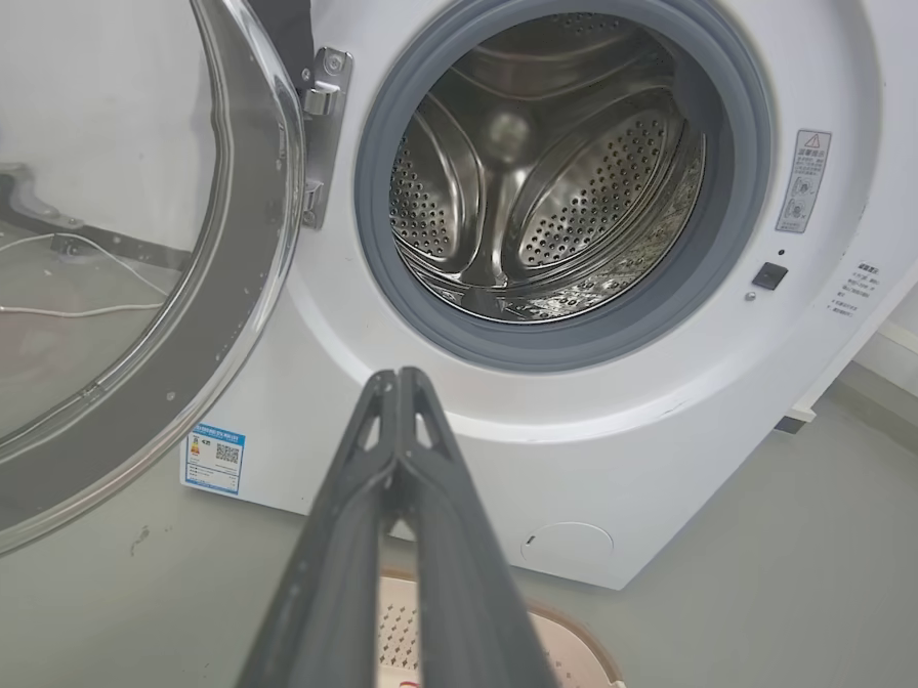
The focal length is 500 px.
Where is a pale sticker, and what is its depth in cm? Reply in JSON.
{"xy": [814, 139], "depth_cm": 38.3}
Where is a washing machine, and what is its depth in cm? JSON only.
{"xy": [722, 182], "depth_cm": 41.9}
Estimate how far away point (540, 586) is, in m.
0.693
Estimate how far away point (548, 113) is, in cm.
72.0
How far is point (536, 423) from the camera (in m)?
0.553
